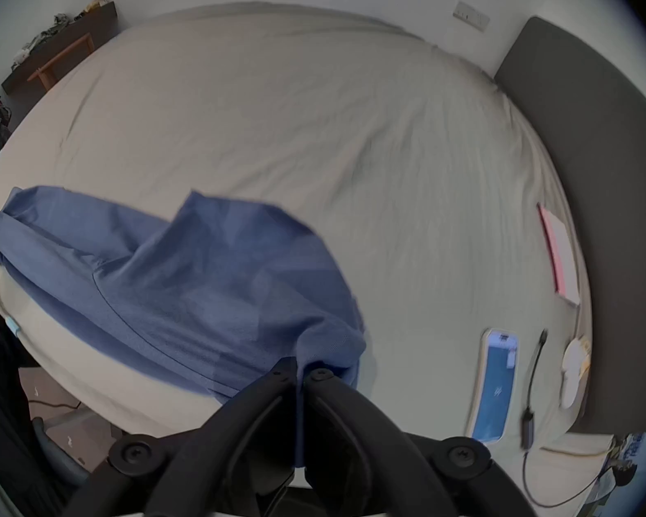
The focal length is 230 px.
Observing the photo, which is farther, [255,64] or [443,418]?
[255,64]

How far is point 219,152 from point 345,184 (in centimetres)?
17.1

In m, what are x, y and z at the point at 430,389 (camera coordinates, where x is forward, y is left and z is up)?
(0.212, -0.121, -0.142)

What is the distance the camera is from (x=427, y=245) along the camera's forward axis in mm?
271

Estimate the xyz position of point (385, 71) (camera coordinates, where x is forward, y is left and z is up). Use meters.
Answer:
(0.434, -0.160, 0.450)

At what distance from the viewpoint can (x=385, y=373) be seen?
8.35 inches

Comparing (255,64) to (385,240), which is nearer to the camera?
(385,240)

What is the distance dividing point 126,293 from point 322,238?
8.56 inches

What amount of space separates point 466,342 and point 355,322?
149 mm

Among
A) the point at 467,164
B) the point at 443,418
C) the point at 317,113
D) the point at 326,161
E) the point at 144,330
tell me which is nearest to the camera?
the point at 144,330

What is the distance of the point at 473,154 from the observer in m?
0.373

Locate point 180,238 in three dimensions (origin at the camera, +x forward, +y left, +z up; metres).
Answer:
(0.208, 0.146, 0.021)

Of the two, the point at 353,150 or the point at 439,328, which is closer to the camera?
the point at 439,328

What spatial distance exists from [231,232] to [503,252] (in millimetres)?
388

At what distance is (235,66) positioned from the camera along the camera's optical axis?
13.78 inches

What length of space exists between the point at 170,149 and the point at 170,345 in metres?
0.258

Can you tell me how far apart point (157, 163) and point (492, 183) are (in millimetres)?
557

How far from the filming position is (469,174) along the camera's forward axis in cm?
34.4

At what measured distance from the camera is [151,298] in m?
0.183

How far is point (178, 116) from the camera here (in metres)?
0.278

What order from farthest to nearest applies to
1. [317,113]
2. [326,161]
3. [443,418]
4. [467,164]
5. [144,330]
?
[467,164], [317,113], [326,161], [443,418], [144,330]

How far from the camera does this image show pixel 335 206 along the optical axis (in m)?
0.264

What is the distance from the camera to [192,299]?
0.636ft
